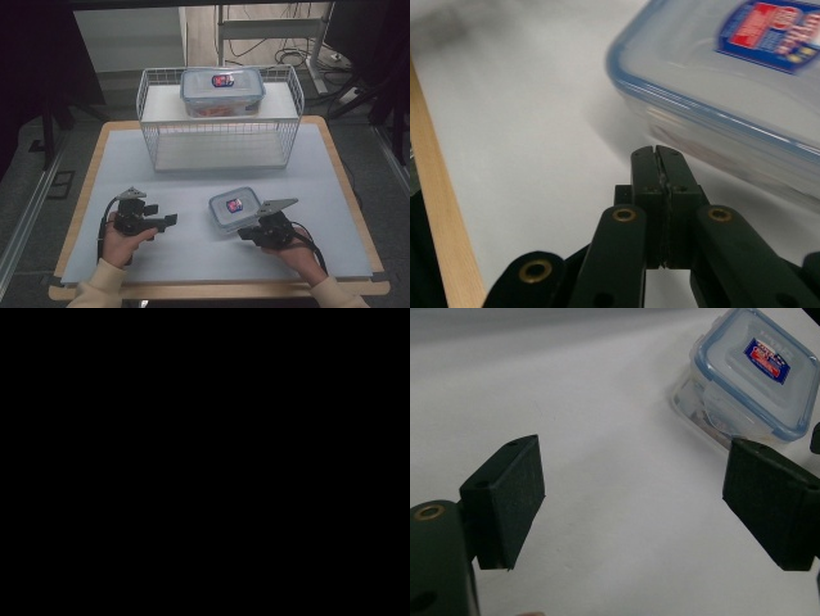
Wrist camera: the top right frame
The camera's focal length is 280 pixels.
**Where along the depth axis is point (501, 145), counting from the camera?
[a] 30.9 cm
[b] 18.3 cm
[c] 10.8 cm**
[b]

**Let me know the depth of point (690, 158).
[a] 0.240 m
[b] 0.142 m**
[b]

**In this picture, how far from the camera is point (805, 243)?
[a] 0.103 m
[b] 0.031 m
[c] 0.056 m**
[a]

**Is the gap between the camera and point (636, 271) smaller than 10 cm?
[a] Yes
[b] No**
[a]

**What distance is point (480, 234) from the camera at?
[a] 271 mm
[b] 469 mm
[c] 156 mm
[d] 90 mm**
[c]

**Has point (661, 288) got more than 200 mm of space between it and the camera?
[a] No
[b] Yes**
[a]

